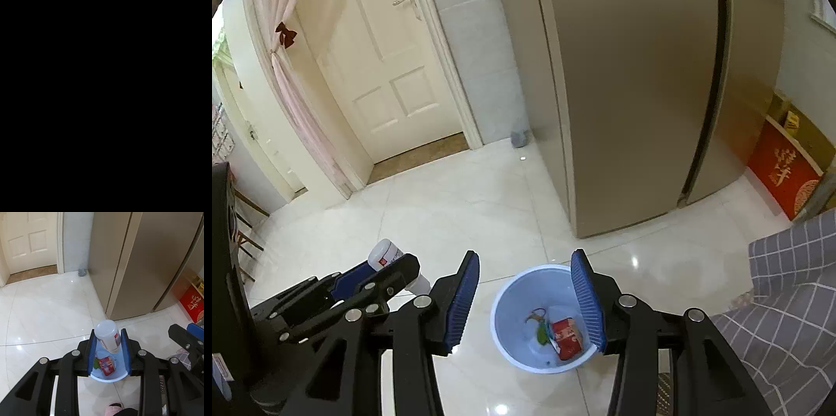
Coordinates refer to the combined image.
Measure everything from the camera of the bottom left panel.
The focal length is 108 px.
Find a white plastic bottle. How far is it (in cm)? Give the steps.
Location: (108, 337)
Endpoints: (100, 342), (118, 330)
Size in the image = √((118 − 100)² + (342 − 330)²) = 22 px
Physical size ≈ 2.3 cm
Depth = focal length × physical size ÷ size in the image = 108 × 2.3 ÷ 22 = 11.3 cm
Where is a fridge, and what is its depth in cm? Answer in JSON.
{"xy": [151, 249], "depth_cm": 41.8}
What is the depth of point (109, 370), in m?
0.569
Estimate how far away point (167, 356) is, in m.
0.734
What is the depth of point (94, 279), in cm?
100.3
